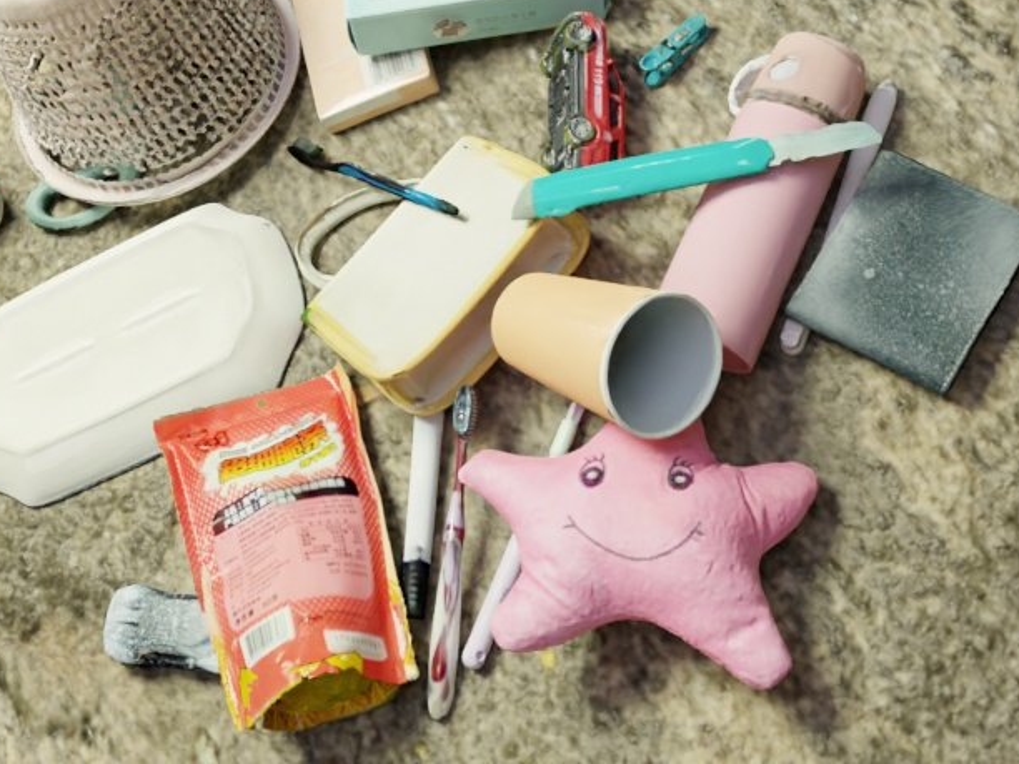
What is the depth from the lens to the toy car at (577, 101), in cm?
96.4
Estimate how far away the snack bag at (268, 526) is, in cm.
90.7
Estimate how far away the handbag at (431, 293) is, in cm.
96.3
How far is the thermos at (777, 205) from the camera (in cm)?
89.3
